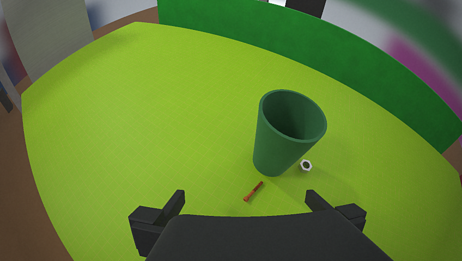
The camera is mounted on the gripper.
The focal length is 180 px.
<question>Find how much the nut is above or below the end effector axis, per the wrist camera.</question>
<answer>Up: 0.9 cm</answer>
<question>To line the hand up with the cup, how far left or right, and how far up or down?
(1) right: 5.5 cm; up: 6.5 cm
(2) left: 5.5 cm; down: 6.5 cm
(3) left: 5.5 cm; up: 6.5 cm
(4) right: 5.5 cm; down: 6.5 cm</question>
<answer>1</answer>
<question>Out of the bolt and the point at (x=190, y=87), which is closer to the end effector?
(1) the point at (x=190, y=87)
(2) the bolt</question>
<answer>2</answer>
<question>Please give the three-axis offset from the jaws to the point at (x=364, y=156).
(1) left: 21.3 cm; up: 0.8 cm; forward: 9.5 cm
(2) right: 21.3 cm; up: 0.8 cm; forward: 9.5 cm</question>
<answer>2</answer>
